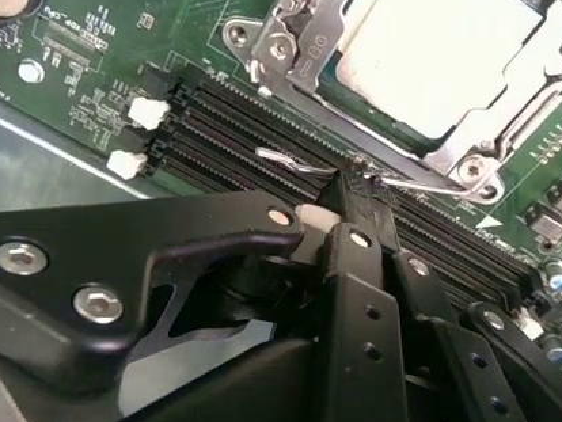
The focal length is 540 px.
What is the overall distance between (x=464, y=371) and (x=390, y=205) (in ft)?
0.225

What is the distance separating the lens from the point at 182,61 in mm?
169

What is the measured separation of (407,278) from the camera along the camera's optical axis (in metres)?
0.115

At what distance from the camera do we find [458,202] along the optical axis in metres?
0.180

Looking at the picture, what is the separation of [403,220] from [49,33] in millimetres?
128

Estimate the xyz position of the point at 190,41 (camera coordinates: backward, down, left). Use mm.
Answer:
(-165, -51, 27)

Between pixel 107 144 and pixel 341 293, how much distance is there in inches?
4.94

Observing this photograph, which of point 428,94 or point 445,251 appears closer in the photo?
point 428,94

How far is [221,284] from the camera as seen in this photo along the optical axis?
0.108 meters

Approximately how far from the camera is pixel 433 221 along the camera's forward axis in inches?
7.12

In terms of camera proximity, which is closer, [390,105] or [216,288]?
[216,288]

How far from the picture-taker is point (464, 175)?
0.543 ft

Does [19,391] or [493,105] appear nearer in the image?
[19,391]

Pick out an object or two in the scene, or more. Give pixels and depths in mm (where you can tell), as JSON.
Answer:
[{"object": "thin wire locking lever", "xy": [429, 186]}, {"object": "silvery cpu cover", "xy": [295, 30], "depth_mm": 154}]

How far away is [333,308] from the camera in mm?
88

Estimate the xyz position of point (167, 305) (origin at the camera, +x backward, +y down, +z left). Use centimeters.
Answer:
(-9.4, 1.6, 1.9)

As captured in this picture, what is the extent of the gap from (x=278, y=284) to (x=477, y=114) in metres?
0.085

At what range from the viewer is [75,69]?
6.94 inches
